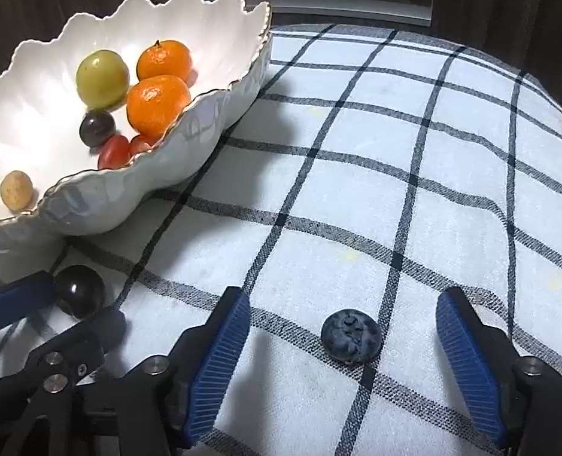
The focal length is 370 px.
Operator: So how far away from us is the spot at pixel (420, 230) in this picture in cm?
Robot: 16.4 cm
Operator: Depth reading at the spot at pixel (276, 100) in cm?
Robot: 25.8 cm
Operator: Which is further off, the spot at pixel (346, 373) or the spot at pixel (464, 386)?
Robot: the spot at pixel (346, 373)
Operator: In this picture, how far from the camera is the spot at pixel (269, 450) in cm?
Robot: 11.5 cm
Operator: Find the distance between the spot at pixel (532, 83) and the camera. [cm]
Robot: 23.2 cm
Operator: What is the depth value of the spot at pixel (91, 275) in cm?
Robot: 15.9 cm
